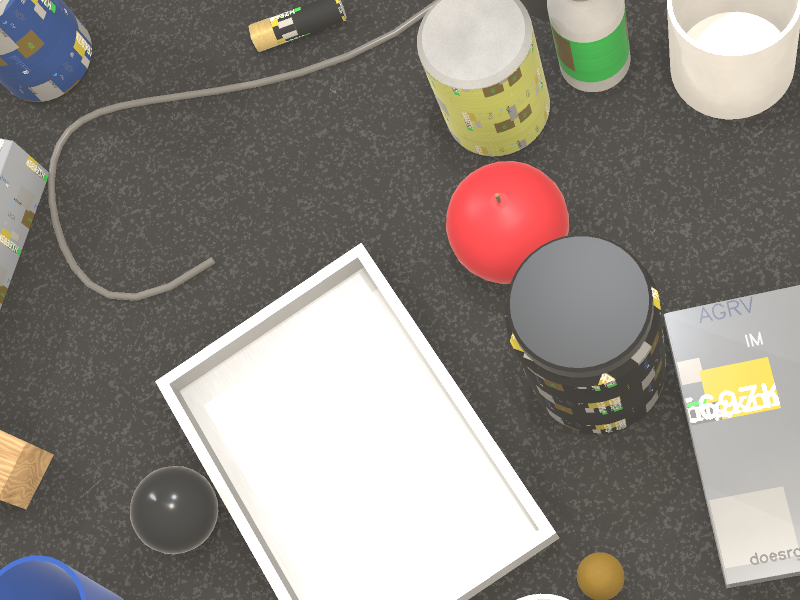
> Is the ball located at <173, 510> more than 40 centimeters from where the picture was taken?
Options: No | Yes
Yes
> Is the jar located at <588, 332> more than 200 centimeters from where the picture was taken?
Options: Yes | No
No
> Is point <542, 114> more than 180 centimeters from where the picture was taken?
Options: Yes | No
No
> Is point <726, 418> more than 50 centimeters from where the picture was taken?
Options: Yes | No
Yes
> Is the can located at <485, 73> more than 200 centimeters from where the picture was taken?
Options: No | Yes
No
> Is point <561, 70> more than 200 centimeters from where the picture was taken?
Options: Yes | No
No
> what is distance of point <621, 373> to the camera
Options: 43.9 centimeters | 74.4 centimeters
74.4 centimeters
